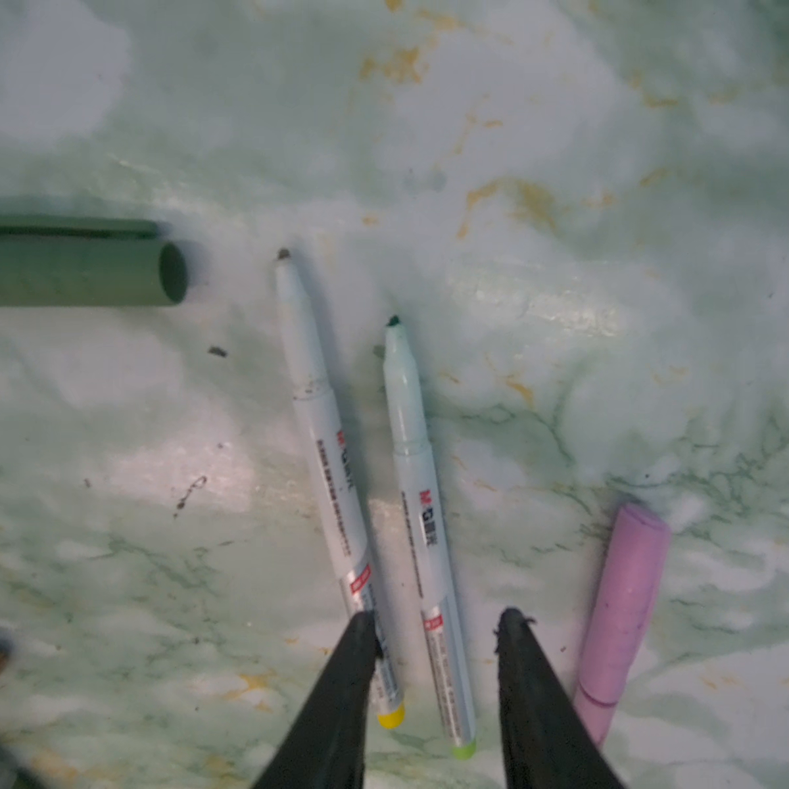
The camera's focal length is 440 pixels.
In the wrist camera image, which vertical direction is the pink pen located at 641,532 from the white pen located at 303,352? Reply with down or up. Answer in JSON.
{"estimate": "down"}

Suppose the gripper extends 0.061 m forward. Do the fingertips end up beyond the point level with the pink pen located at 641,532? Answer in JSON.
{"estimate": true}

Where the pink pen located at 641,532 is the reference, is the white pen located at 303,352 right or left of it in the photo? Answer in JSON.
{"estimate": "left"}

